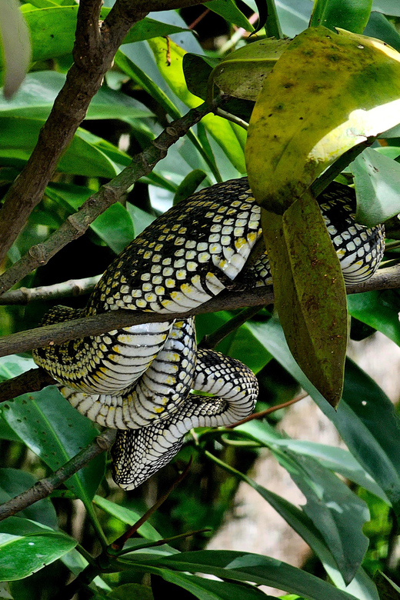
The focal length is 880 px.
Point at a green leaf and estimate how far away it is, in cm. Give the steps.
Position in the image: (308, 294)
Edges: (291, 205), (331, 405)
Size in the image = sqrt((331 - 291)^2 + (405 - 205)^2) = 204 px
Physical size ≈ 10.8 cm
Distance from the camera = focal length * physical size / size in the image = 880 * 10.8 / 204 = 46.6 cm
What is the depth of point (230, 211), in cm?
60.3
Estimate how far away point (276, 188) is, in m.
0.42
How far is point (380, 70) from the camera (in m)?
0.44
